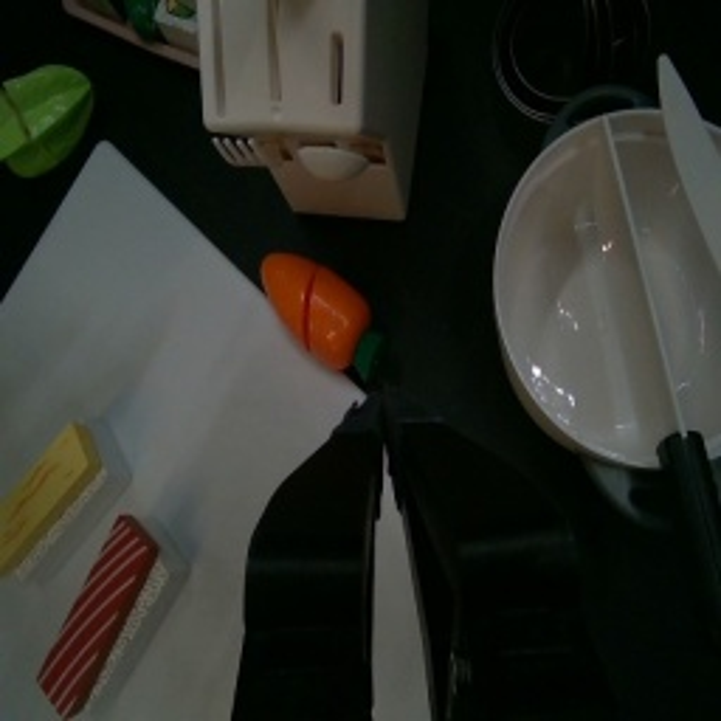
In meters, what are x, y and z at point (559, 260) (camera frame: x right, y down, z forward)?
(0.107, -0.041, 0.238)

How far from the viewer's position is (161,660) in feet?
0.82

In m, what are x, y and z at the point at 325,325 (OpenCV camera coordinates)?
(-0.019, -0.015, 0.237)

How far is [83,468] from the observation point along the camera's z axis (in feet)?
0.82

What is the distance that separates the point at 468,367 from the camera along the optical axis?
0.790ft

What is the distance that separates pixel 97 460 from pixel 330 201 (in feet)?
0.58

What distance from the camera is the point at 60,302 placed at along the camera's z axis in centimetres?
32.2

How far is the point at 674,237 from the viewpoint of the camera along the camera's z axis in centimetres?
20.9

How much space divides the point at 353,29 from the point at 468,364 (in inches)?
5.41

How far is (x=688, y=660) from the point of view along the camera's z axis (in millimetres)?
192

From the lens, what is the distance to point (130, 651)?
0.24 meters

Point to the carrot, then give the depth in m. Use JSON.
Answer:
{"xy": [319, 305], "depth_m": 0.237}

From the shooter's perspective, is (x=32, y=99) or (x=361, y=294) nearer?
(x=361, y=294)

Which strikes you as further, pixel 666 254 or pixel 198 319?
pixel 198 319

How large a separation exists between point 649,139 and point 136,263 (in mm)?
308

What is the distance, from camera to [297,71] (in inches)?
6.64

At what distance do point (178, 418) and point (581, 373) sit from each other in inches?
9.20

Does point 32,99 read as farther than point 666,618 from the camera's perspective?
Yes
